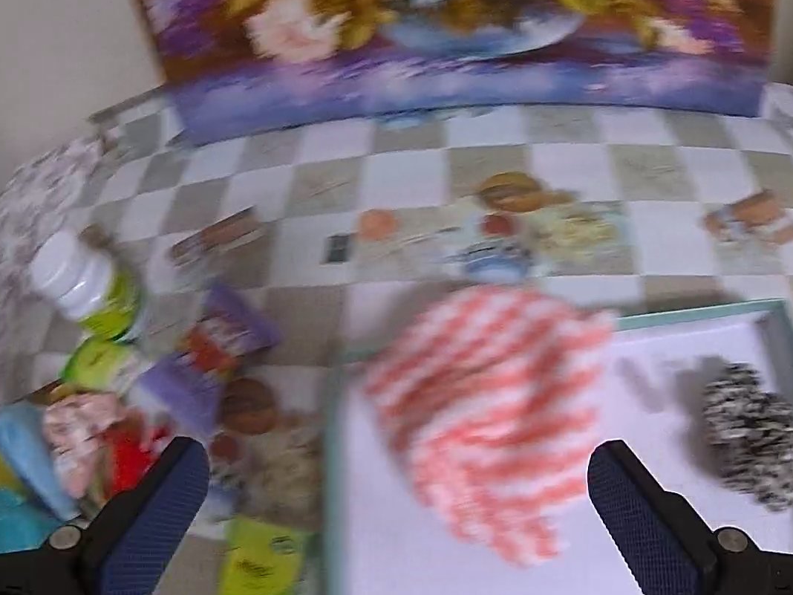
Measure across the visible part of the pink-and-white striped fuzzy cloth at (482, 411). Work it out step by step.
Physical span ≈ 12.9 cm
Opposite edges: (441, 519), (531, 287)
Apparent span = sqrt((531 - 441)^2 + (519 - 287)^2) = 249 px
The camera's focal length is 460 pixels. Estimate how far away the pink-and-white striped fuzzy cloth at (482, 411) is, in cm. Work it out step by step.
Distance from the camera = focal length * physical span / apparent span = 460 * 12.9 / 249 = 23.8 cm
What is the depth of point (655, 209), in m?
0.292
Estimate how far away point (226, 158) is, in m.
0.412
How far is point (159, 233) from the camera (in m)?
0.387
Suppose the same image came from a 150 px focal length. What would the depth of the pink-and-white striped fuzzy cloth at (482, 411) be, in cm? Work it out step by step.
Distance from the camera = focal length * physical span / apparent span = 150 * 12.9 / 249 = 7.8 cm
